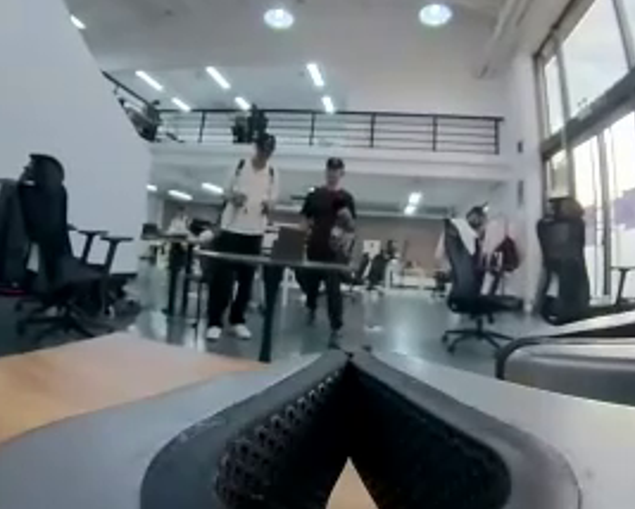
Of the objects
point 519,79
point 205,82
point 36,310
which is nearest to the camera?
point 36,310

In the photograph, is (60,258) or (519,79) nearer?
(60,258)

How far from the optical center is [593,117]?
3389mm

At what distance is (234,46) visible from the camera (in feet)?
18.401

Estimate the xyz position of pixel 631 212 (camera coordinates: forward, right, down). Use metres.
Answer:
(2.987, 3.254, -0.286)

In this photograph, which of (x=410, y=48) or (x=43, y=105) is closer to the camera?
(x=43, y=105)

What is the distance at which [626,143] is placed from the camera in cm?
293.7

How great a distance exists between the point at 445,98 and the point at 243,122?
3.614 metres

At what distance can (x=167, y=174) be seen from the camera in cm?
643.8

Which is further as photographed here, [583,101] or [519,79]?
[519,79]

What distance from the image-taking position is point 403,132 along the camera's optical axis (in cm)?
582.6

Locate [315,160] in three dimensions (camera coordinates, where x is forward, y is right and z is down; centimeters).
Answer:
(604.9, -4.9, -161.2)

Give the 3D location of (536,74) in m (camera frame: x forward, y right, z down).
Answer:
(4.881, 3.683, -2.881)

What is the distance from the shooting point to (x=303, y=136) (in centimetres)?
609.6

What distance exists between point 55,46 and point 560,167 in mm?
6701

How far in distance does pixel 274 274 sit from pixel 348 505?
1423mm

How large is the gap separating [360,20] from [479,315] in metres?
5.309

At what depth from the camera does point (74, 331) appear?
2235mm

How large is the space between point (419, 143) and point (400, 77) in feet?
4.030

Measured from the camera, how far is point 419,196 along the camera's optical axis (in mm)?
5980

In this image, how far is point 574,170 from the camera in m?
4.072

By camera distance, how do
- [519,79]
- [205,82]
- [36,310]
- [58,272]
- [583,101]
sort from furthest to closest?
[205,82] → [519,79] → [583,101] → [36,310] → [58,272]

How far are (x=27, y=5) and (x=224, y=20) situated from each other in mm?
3829
